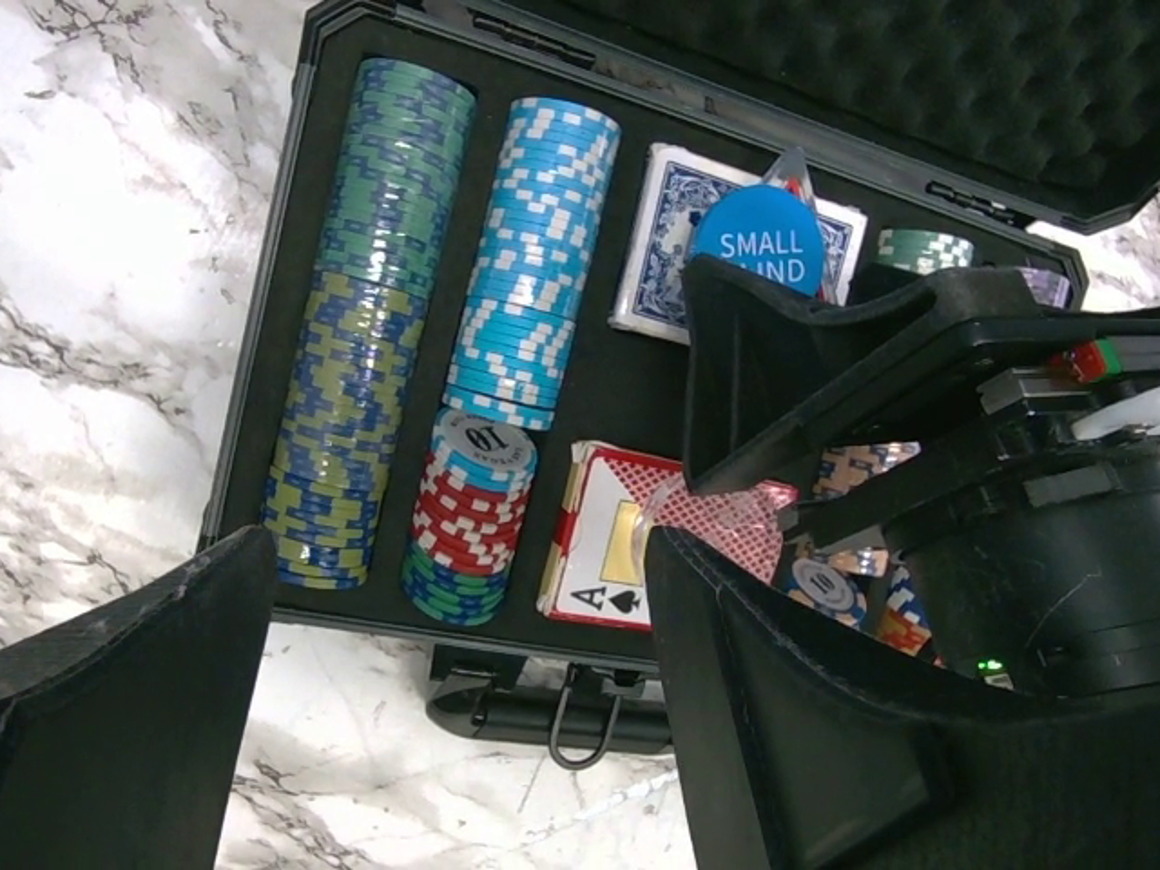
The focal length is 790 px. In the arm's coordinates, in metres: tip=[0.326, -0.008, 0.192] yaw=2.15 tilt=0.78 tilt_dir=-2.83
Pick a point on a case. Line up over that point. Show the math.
Case: at (999, 116)
Where the gripper would land: (386, 458)
Offset right in the image ~ 0.243 m
Offset up in the image ~ 0.128 m
Image right, in the arm's axes = (cos(yaw), sin(yaw)) = (cos(2.15), sin(2.15)) = (-0.547, 0.837)
Image up, in the arm's axes = (-sin(yaw), cos(yaw)) = (-0.837, -0.547)
Move = offset right * image right + offset up * image up = 0.243 * (-0.547, 0.837) + 0.128 * (-0.837, -0.547) = (-0.240, 0.133) m
Target = tip + move = (0.326, -0.008) + (-0.240, 0.133) = (0.086, 0.125) m
Length of the move = sqrt((-0.240)**2 + 0.133**2) = 0.274 m
Lined up to begin with (within 0.02 m)? 0.274 >= 0.02, so no
